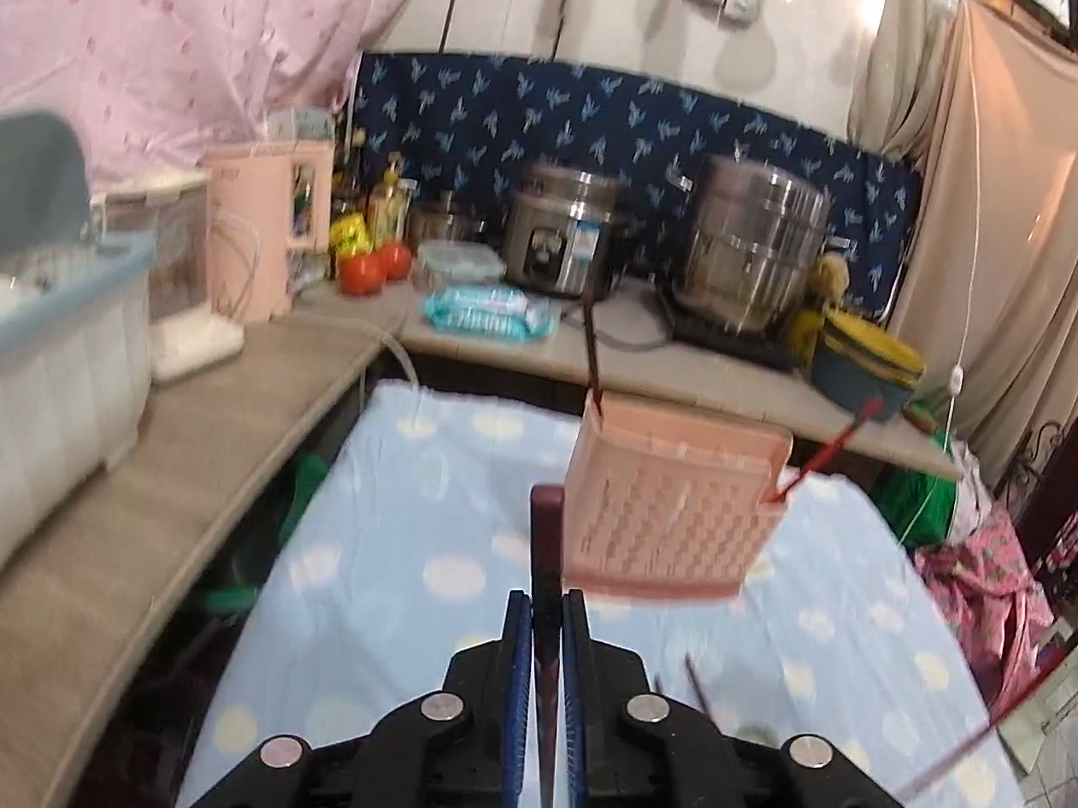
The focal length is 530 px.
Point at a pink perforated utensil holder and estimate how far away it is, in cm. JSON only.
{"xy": [670, 512], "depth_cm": 38.5}
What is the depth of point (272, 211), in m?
0.564
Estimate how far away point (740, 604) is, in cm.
45.0
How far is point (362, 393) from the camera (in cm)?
66.1
